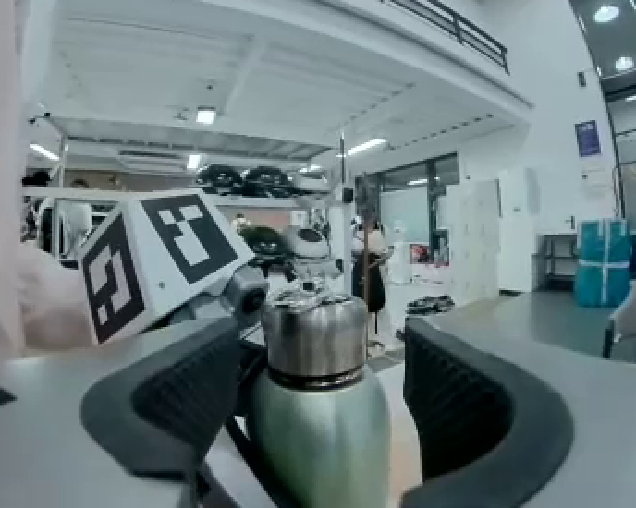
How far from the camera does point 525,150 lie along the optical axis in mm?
3321

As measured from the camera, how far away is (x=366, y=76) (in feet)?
8.77

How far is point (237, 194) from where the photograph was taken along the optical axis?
62.69 inches

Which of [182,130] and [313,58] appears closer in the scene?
[182,130]

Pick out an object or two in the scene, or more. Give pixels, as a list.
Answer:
- green metal bottle (326, 462)

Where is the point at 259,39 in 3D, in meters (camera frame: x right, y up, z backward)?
(-0.470, 1.649, -1.732)

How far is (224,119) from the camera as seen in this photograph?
128.94 inches

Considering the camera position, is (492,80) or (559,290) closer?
(492,80)

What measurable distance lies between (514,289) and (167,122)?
4.24 m

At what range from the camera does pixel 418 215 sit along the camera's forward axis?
5398mm

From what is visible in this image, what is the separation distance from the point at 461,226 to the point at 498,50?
2.91 meters

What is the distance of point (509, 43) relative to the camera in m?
3.09

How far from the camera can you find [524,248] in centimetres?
323.3

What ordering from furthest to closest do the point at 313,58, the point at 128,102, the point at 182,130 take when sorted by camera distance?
the point at 128,102, the point at 313,58, the point at 182,130

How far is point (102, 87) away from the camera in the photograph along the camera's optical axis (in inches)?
92.38

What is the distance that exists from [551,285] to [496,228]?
1105 mm

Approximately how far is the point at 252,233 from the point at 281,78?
6.526ft

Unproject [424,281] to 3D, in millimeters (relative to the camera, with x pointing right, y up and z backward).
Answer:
(1902, -546, -4958)
